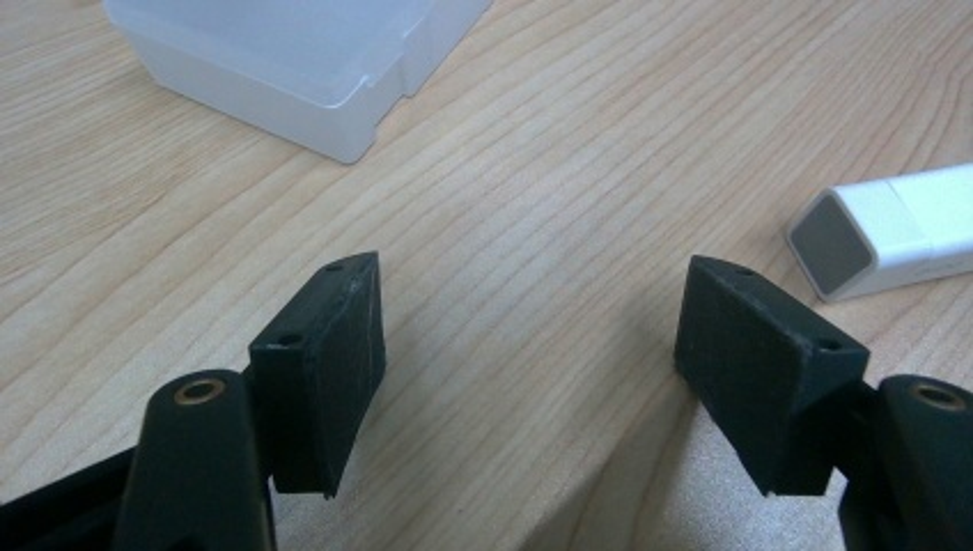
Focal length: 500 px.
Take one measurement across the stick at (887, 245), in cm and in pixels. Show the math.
Physical size ≈ 2.4 cm
Edges: (875, 181), (896, 286)
Apparent size = √((896 - 875)² + (286 - 181)²) = 107 px
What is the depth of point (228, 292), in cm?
11.3
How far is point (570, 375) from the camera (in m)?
0.105
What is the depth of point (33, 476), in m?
0.095
